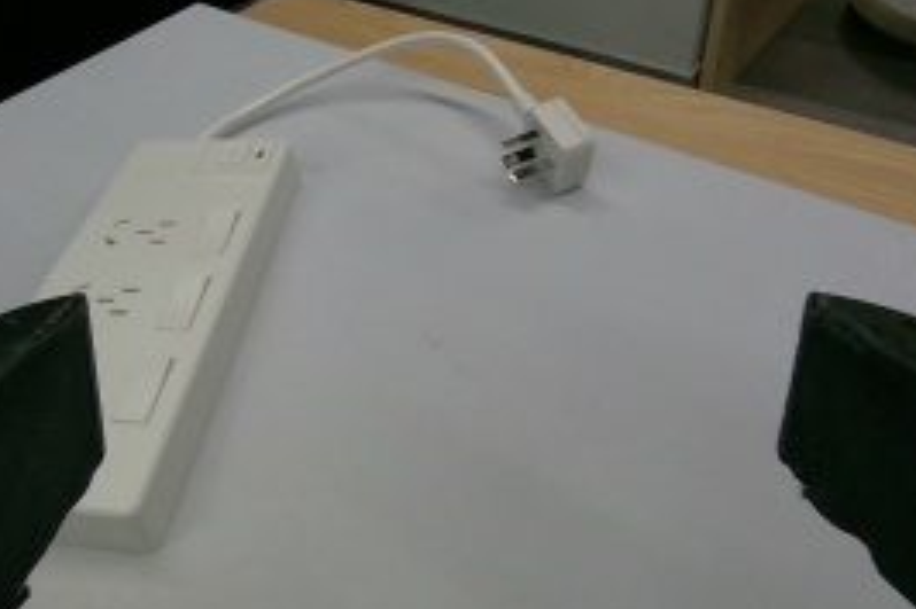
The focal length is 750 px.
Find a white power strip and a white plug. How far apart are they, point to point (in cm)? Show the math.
White power strip: at (170, 249), depth: about 32.9 cm
White plug: at (549, 153), depth: about 34.9 cm
Offset across the image: about 17.7 cm
Depth offset = 34.9 - 32.9 = 2.0 cm
Total distance = sqrt(offset across the image^2 + depth offset^2) = sqrt(17.7^2 + 2.0^2) = 17.8 cm
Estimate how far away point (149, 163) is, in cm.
38.3
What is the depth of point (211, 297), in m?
0.30
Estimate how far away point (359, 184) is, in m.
0.39
